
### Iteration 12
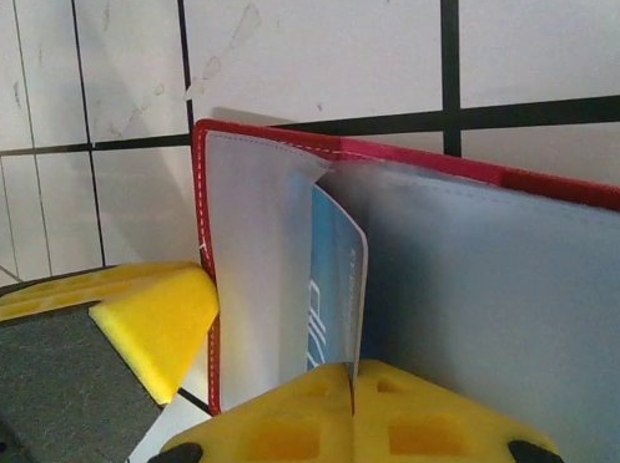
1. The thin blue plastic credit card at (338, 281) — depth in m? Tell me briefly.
Depth: 0.104m.
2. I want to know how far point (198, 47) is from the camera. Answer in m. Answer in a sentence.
It's about 0.153m away.

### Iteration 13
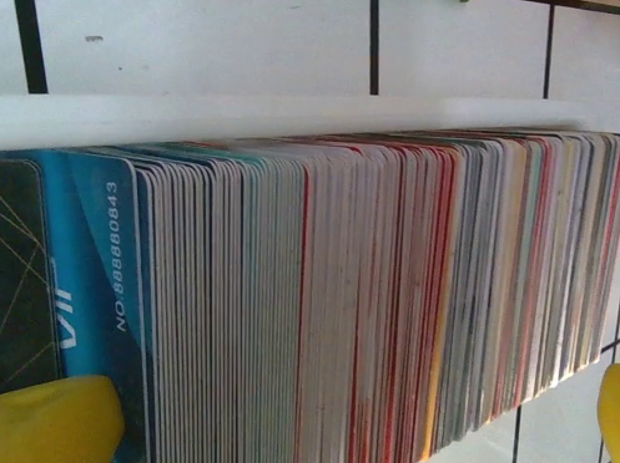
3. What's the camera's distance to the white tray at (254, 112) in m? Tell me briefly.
Close to 0.144m.

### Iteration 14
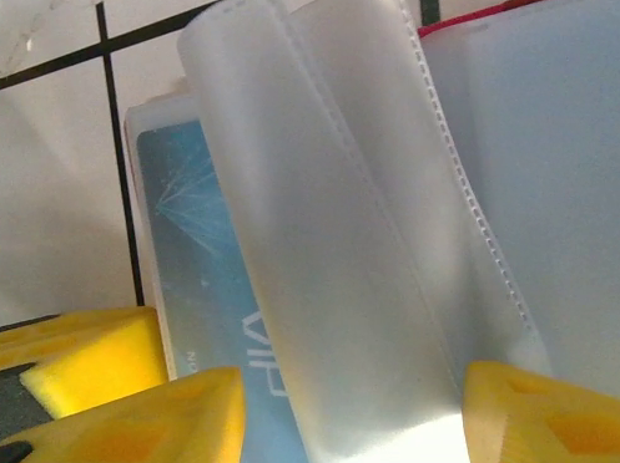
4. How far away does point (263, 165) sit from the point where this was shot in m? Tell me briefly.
About 0.090m from the camera.
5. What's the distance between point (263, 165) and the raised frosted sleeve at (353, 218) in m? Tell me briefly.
Around 0.019m.
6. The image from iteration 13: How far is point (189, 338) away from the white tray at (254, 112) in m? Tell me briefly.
~0.079m
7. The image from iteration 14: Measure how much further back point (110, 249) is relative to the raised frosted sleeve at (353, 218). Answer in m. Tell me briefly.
Just about 0.074m.
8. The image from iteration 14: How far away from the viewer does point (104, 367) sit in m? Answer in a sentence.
It's 0.123m away.
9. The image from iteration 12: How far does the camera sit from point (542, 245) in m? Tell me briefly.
Close to 0.074m.
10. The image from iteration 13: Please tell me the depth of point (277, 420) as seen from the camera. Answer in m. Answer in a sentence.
The depth is 0.102m.
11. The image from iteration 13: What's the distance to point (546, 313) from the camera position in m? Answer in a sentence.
The camera is 0.149m from point (546, 313).
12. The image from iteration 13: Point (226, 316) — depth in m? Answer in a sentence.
Its depth is about 0.090m.
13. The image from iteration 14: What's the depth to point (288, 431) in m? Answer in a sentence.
That's 0.114m.
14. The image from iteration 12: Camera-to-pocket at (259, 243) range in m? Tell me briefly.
Roughly 0.136m from the viewpoint.
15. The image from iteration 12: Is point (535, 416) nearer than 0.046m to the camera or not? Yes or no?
no
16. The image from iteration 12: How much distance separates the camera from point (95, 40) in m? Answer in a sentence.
I'd say 0.214m.
